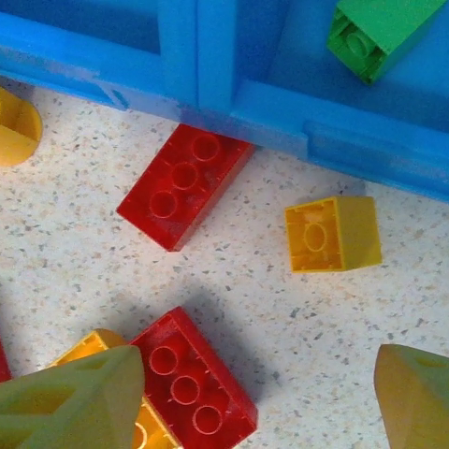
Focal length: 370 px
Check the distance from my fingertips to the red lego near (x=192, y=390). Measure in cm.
Distance is 8.4 centimeters.
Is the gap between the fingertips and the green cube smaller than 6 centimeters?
No.
